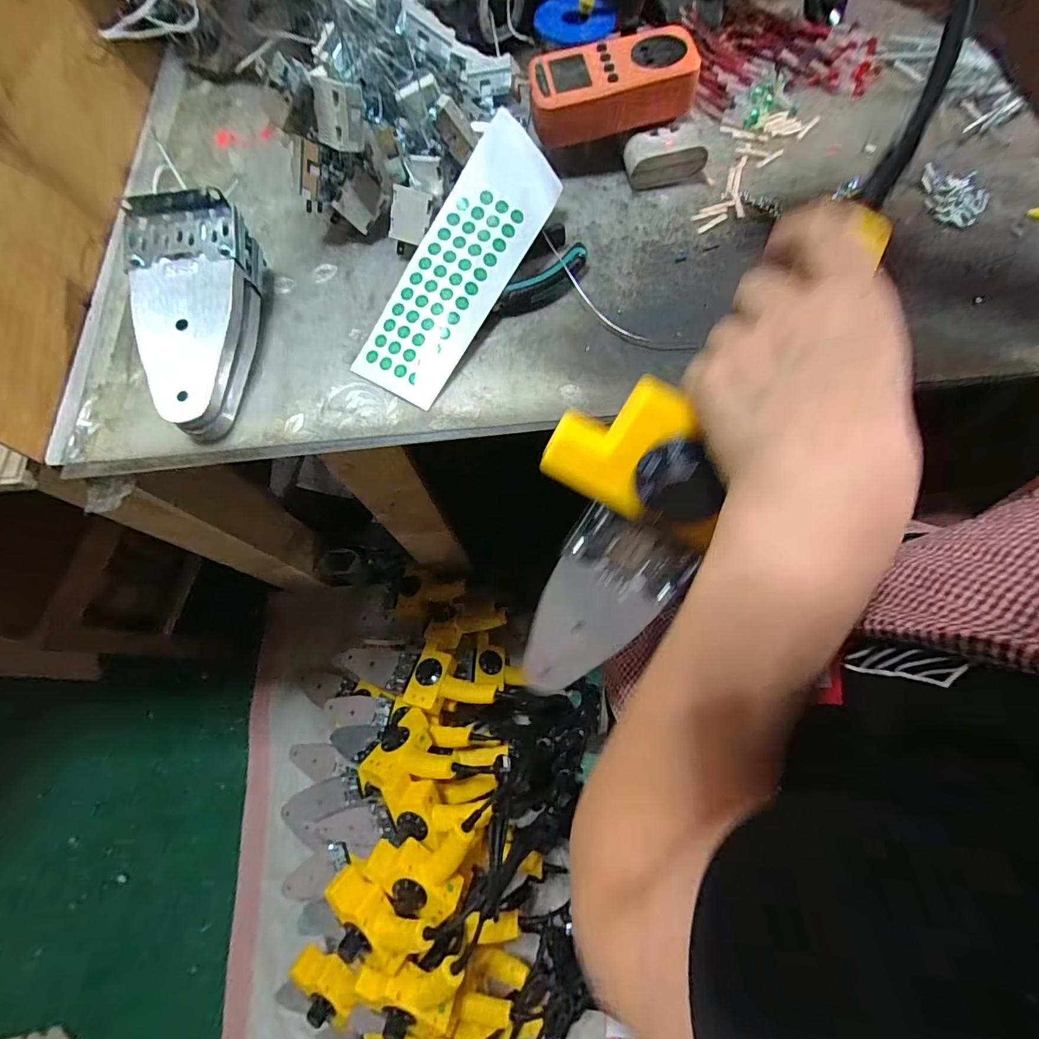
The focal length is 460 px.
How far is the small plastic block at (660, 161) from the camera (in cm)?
38.6
